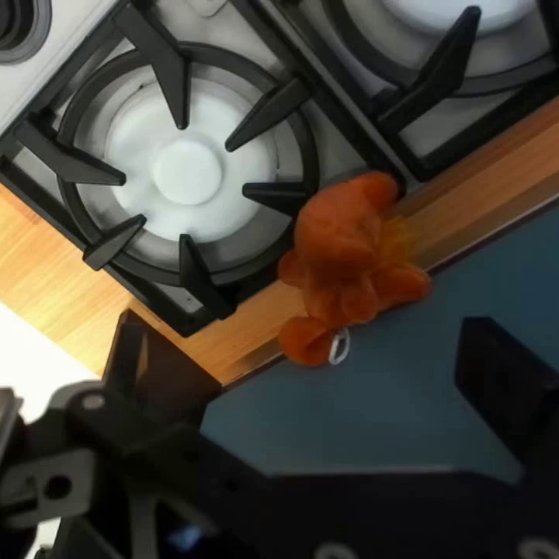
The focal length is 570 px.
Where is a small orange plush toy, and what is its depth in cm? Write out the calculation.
Position in the image: (353, 274)
Opposite edges: (313, 197), (359, 323)
Size in pixels = √((359 − 313)² + (323 − 197)²) = 134 px
Physical size ≈ 5.1 cm
Depth = focal length × physical size ÷ size in pixels = 570 × 5.1 ÷ 134 = 21.7 cm
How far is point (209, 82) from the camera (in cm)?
22.7
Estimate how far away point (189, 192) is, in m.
0.256
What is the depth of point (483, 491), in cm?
9.0
